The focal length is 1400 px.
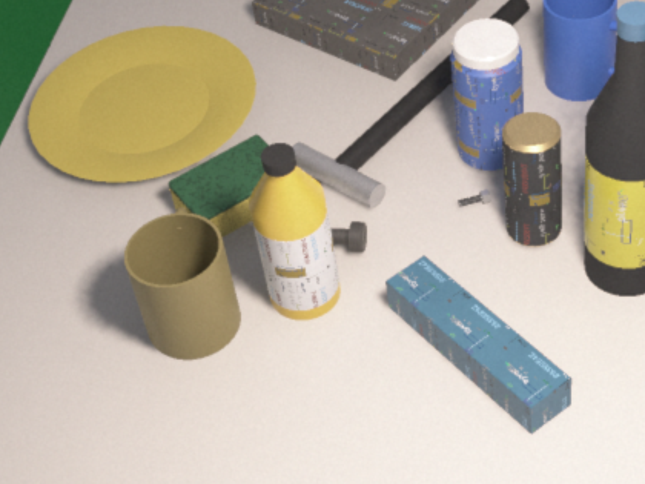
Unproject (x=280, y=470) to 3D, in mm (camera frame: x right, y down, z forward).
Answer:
(-37, 198, 1223)

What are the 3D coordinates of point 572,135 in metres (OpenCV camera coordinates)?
(0.257, -0.109, 1.456)

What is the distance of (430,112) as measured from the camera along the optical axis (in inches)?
59.28

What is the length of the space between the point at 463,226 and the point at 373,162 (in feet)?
0.43

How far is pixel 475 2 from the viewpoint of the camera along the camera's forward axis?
1.62 meters

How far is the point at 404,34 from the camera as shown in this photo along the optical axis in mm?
1545

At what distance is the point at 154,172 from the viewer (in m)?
1.47

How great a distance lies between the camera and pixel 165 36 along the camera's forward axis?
163.1cm

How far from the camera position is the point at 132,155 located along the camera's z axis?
1.51 m

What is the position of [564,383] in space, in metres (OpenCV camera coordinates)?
(0.204, 0.119, 1.202)

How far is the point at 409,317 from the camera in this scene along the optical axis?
4.270 feet

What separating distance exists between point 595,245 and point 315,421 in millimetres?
297

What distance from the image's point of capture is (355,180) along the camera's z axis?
1414 mm

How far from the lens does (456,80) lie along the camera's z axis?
1363 millimetres

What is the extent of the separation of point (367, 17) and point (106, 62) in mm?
308

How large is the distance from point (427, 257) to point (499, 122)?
0.15 metres
